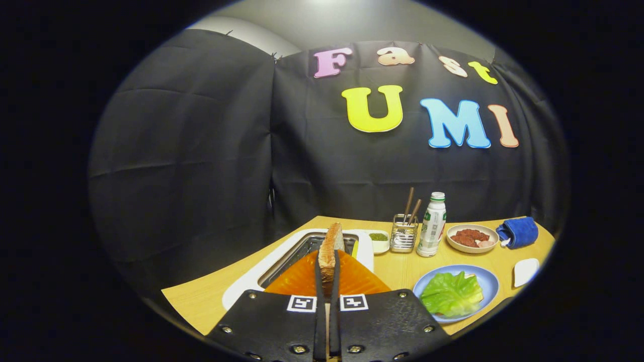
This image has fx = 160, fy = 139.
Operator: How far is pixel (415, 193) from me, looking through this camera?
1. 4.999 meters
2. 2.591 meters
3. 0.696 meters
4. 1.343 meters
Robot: 3
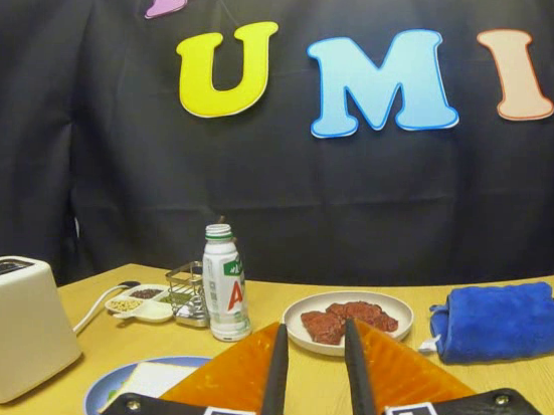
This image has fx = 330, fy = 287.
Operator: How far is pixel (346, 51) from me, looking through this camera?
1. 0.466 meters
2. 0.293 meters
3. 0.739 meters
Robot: 3
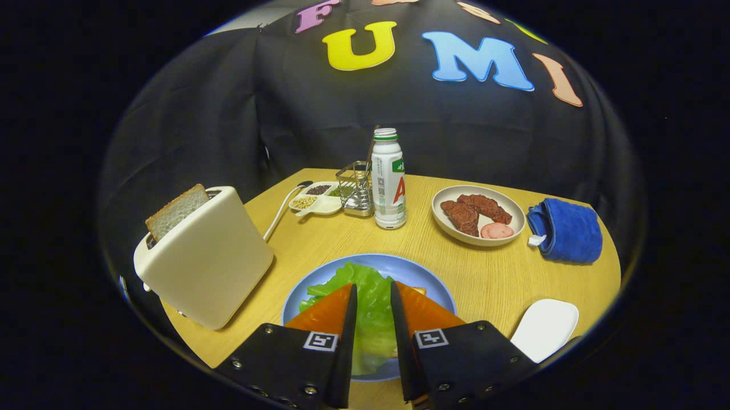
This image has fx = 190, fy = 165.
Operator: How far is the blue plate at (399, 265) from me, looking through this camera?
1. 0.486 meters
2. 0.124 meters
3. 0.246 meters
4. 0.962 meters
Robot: 3
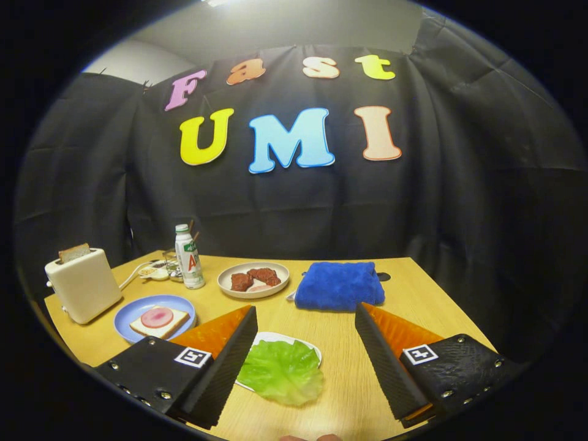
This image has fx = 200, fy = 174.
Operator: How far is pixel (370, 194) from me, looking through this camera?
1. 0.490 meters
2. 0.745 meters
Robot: 2
